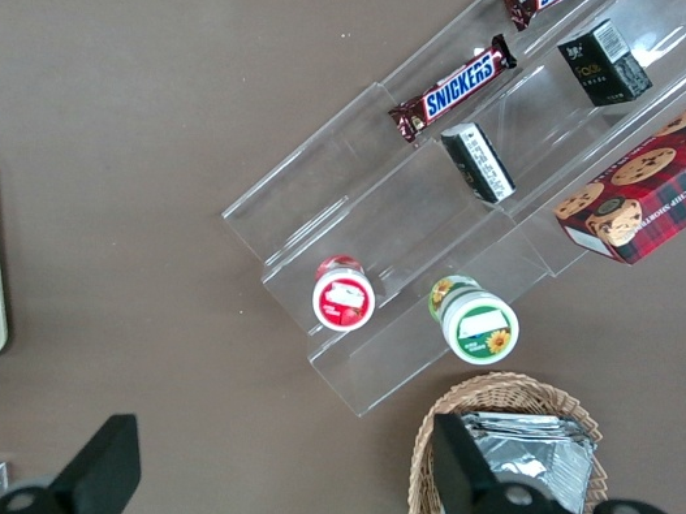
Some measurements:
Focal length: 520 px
Operator: Give an estimate of the distance between point <241, 113> and point <639, 130>.
A: 44.6 cm
B: 22.7 cm
Robot: A
Operator: Can you tell how far point <559, 134> is from the camera?
A: 27.0 cm
B: 58.2 cm
C: 125.3 cm
Robot: B
Operator: how far away is point <193, 76> from the camera in this shot
A: 15.0 cm
B: 28.8 cm
C: 55.1 cm
D: 7.8 cm
Robot: C
Operator: is point <98, 60> closer than 90 cm to the camera
A: No
B: Yes
Robot: B
Operator: Can you tell how far point <574, 148> is from the camera?
A: 57.2 cm
B: 31.5 cm
C: 9.6 cm
D: 17.3 cm
Robot: A
Operator: Give me the range from the camera to point <639, 130>.
A: 27.3 cm
B: 59.4 cm
C: 12.5 cm
Robot: B
